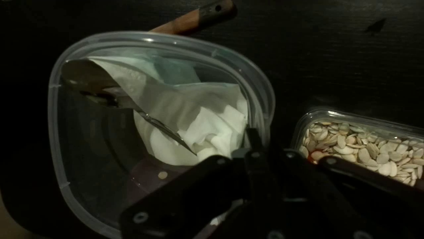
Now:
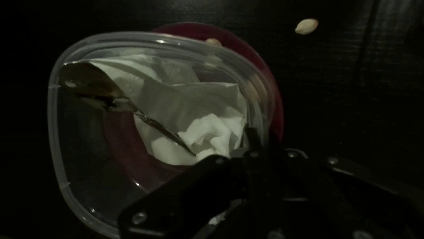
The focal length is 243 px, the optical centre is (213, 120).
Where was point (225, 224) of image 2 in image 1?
on the gripper
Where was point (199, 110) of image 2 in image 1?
moved
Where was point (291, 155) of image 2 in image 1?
on the gripper
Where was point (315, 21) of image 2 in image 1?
hidden
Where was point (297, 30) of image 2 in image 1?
hidden
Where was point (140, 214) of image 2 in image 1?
on the gripper
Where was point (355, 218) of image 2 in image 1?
on the gripper
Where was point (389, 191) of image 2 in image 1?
on the gripper
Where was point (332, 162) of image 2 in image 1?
on the gripper
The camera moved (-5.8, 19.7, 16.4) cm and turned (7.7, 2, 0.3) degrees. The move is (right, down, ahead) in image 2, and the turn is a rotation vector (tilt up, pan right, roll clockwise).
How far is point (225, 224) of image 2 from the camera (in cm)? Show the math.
Match in image 1: it moves with the camera, so can't triangulate
Depth by eye: about 8.5 cm
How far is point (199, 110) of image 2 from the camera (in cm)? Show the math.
Match in image 1: it moved, so can't triangulate
Depth by eye: about 19.3 cm
